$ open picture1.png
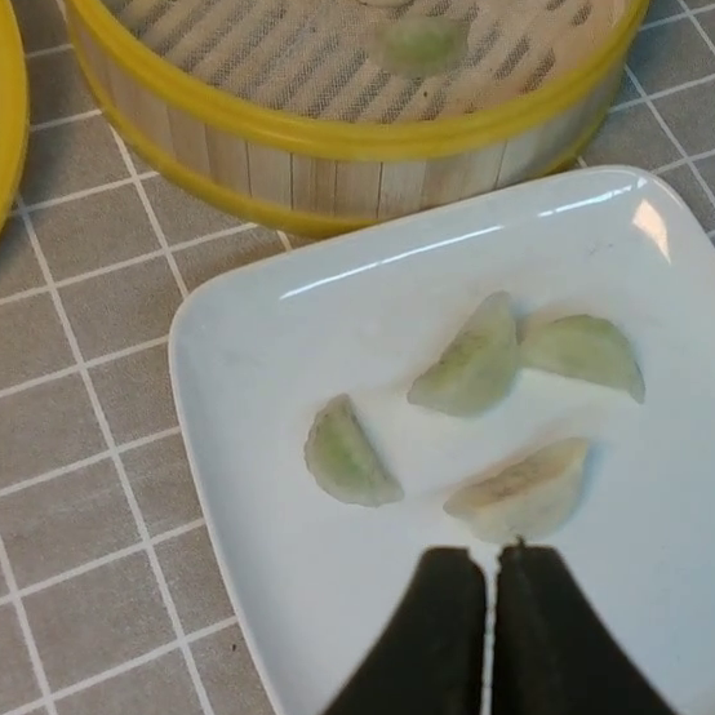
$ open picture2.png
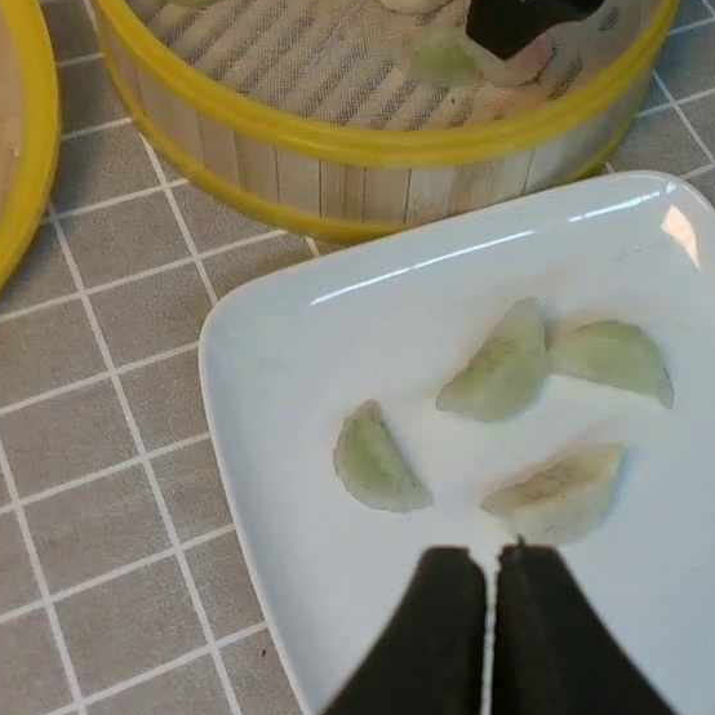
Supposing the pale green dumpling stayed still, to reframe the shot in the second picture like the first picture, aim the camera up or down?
Down
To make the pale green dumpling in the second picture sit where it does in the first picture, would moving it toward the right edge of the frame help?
Yes
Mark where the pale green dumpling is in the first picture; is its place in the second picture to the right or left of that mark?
Left
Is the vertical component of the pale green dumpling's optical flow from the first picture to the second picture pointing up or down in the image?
Down
